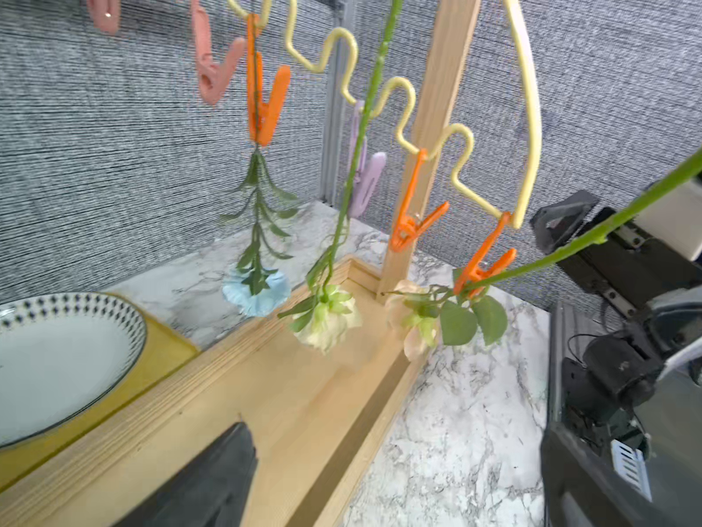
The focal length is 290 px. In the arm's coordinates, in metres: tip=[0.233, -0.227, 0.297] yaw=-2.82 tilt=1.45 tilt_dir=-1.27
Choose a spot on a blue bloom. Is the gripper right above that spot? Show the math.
Blue bloom: at (254, 306)
Going straight down, the gripper lands: below the picture
Offset right in the picture: about -0.129 m
Offset up in the picture: about 0.214 m
Picture right, in the arm's axes = (cos(yaw), sin(yaw)) = (cos(-2.82), sin(-2.82)) = (-0.949, -0.316)
Picture up, in the arm's axes = (-sin(yaw), cos(yaw)) = (0.316, -0.949)
Move = offset right * picture right + offset up * picture up = -0.129 * (-0.949, -0.316) + 0.214 * (0.316, -0.949) = (0.190, -0.162) m
Target = tip + move = (0.233, -0.227) + (0.190, -0.162) = (0.423, -0.389) m
Distance to move = sqrt(0.190^2 + (-0.162)^2) = 0.250 m
Lined up (within 0.02 m)? 0.250 >= 0.02, so no
